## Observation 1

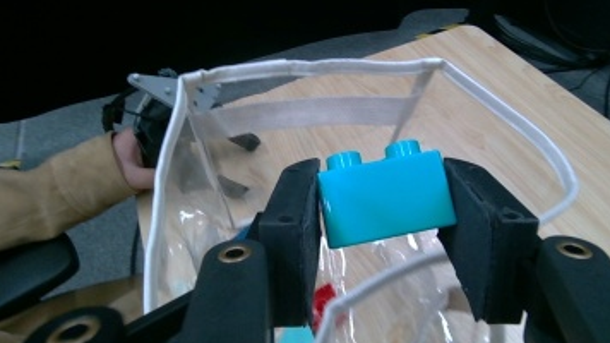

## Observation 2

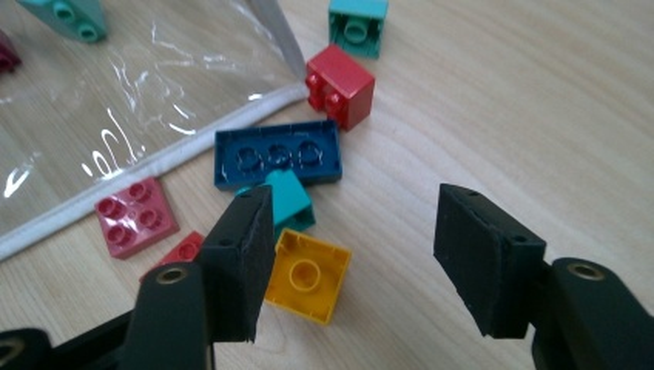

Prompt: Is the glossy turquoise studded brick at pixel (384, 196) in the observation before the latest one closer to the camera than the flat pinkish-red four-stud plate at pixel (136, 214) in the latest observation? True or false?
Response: True

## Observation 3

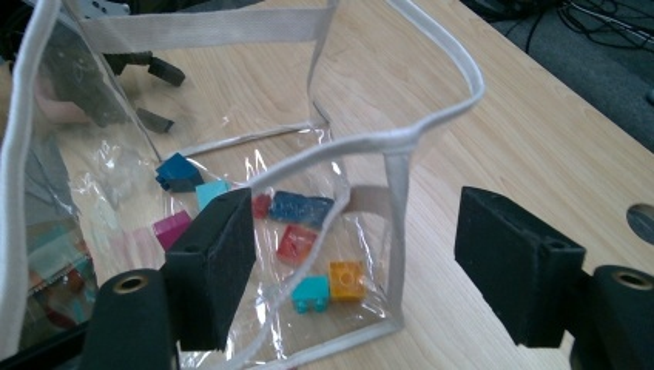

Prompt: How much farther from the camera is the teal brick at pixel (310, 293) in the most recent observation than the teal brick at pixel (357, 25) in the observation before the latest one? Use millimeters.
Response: 92

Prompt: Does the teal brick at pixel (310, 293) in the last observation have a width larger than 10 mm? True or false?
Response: True

